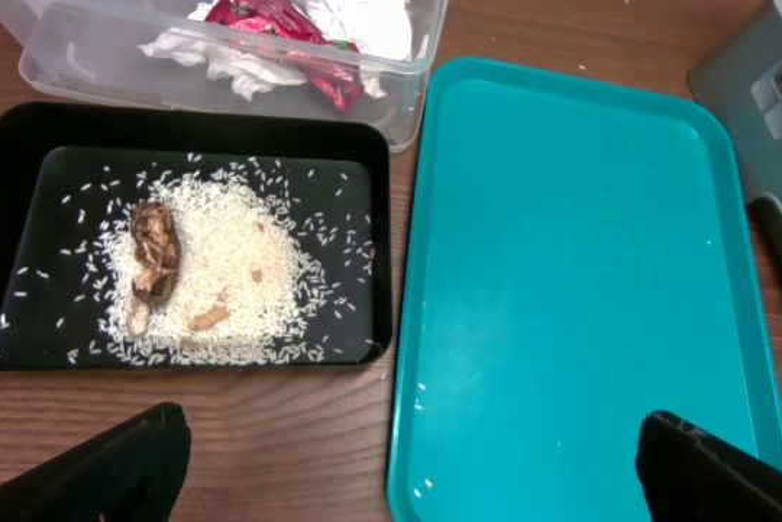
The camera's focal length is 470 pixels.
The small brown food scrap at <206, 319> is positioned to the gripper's left.
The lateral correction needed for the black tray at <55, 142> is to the left.
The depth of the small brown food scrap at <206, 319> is 32.3 centimeters.
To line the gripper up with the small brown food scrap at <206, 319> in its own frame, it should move 14.4 centimeters to the left and 10.6 centimeters down.
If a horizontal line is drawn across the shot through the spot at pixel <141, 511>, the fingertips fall above it.
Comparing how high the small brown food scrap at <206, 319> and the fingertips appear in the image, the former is higher.
